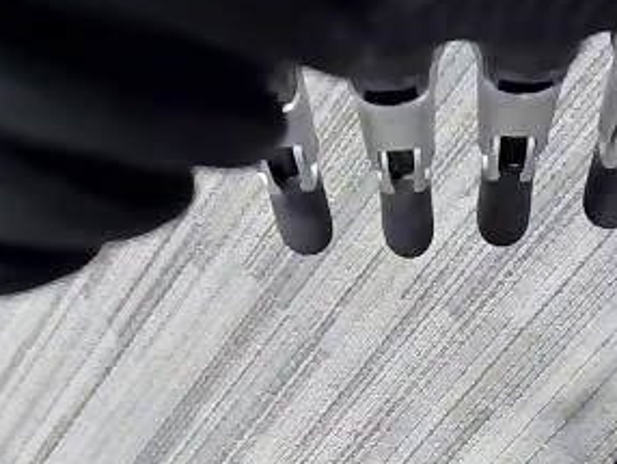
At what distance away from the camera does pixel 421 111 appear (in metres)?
0.13

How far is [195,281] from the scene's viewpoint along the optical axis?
756mm

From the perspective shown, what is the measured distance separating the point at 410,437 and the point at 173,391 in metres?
0.29

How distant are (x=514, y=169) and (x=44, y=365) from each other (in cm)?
80.7

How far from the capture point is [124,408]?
0.77 meters

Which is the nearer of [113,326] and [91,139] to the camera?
[91,139]

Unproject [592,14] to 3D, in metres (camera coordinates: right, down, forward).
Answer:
(0.032, -0.024, 0.077)

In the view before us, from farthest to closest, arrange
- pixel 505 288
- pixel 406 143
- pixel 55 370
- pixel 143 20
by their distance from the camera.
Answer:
pixel 55 370, pixel 505 288, pixel 406 143, pixel 143 20

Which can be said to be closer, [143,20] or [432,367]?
[143,20]

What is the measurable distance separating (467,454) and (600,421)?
0.12 metres

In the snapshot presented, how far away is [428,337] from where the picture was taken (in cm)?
61.3

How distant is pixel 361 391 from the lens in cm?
63.2

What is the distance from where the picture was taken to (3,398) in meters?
0.86

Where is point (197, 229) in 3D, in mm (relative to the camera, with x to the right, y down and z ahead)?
(-123, 1, 768)

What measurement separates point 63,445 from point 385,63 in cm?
82.8

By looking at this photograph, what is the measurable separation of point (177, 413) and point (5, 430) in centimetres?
27.1

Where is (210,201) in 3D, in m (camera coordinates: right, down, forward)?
(-0.108, -0.030, 0.767)

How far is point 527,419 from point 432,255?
0.591 ft

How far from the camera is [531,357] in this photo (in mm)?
563

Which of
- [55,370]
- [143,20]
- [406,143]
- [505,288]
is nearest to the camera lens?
[143,20]

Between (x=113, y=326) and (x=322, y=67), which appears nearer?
(x=322, y=67)

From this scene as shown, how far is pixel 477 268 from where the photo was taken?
23.83 inches

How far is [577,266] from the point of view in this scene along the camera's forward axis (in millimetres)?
560
